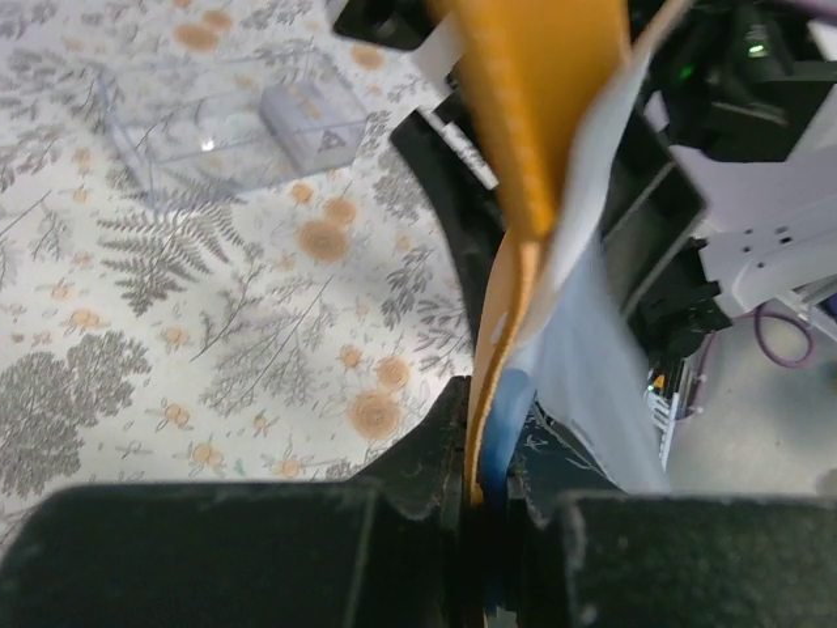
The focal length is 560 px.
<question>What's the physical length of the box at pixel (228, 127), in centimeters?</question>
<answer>24.2</answer>
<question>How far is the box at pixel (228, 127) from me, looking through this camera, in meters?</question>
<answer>0.533</answer>
